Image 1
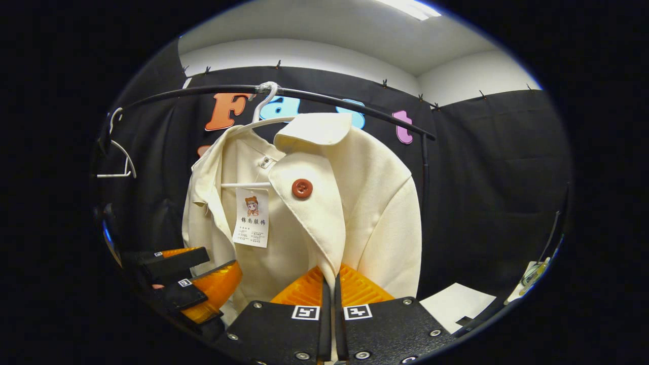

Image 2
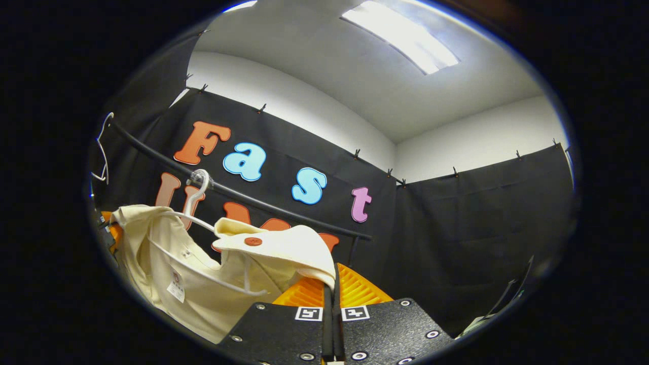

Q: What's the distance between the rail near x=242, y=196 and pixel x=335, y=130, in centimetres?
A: 187.8 centimetres.
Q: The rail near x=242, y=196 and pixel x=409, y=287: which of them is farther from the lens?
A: Pixel x=409, y=287.
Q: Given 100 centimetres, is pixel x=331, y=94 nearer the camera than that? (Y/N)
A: N.
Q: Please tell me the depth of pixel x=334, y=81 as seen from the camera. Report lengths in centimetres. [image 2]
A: 178.8 centimetres.
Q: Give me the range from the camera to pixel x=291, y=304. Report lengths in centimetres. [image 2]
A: 7.2 centimetres.
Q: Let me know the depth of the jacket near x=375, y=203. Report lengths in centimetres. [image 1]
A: 15.4 centimetres.
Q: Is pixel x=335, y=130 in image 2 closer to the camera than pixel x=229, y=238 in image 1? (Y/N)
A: N.
